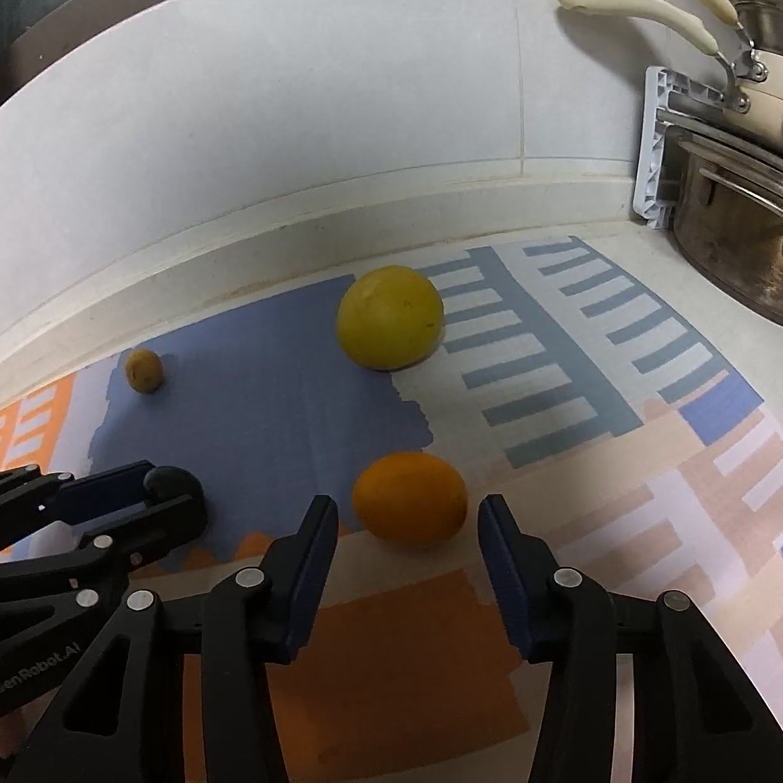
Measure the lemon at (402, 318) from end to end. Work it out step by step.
Physical size ~ 4.9 cm
Opposite edges: (337, 318), (442, 318)
Size in the image = 442 - 337 = 105 px
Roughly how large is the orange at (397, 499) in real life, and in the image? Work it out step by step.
Physical size ~ 3.7 cm
Opposite edges: (352, 499), (467, 499)
Size in the image = 467 - 352 = 115 px
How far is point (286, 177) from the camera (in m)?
0.232
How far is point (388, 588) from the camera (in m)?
0.120
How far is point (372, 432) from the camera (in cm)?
16.6
